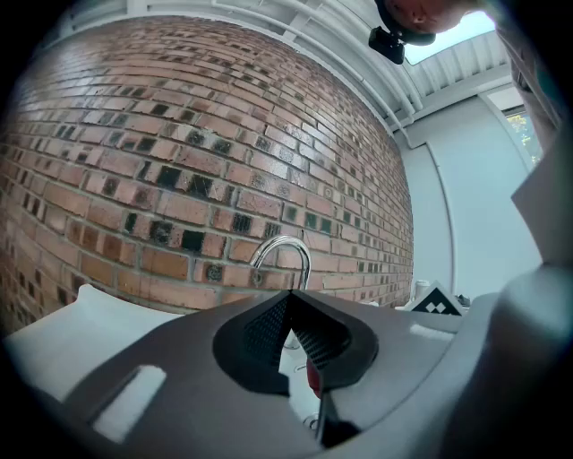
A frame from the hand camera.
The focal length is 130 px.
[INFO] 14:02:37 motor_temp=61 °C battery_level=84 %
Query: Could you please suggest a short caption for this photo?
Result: Gripper view beside a brick wall
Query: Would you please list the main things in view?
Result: Brick wall, curved metal faucet, dark gripper, white surfaces, black-and-white marker, ceiling pipes
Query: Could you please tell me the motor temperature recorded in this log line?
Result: 61 °C
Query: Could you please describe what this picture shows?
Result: A wide-angle view from a gripper shows its dark jaws in front of a curved metal faucet and a brick wall, with a white ceiling overhead and part of a person at the upper right.
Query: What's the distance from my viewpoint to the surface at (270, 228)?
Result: 346 millimetres
